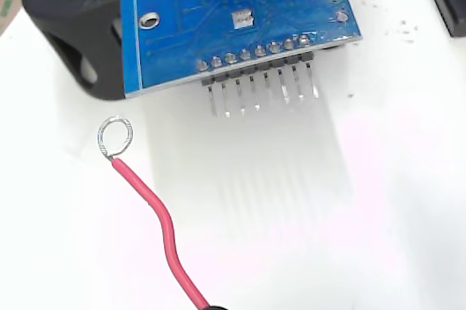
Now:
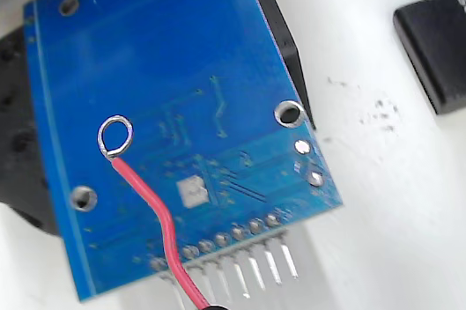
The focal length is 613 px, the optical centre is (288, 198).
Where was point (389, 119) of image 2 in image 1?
[410, 35]
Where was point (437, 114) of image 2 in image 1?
[451, 36]
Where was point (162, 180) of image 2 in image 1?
[218, 10]
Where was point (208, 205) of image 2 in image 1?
[252, 28]
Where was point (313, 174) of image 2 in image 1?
[340, 14]
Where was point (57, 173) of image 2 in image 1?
[129, 3]
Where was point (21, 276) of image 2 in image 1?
[62, 132]
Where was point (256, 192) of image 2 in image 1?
[293, 22]
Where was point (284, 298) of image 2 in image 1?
[301, 164]
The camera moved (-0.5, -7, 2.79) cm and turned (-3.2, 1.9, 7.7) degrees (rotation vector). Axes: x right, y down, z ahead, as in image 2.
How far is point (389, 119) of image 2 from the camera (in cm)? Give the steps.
Match in image 1: (410, 35)
Lens distortion: too large to triangulate
Estimated depth ≈ 25.6 cm
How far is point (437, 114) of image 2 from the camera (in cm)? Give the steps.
Match in image 1: (451, 36)
Lens distortion: too large to triangulate
Estimated depth ≈ 25.4 cm
